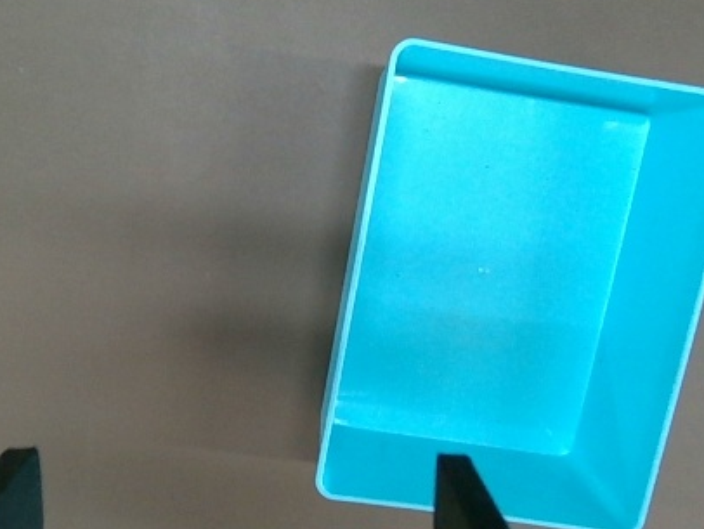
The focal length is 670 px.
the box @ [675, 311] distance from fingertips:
40.5 cm.
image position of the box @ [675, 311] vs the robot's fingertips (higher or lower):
Higher.
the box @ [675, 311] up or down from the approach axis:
Down.
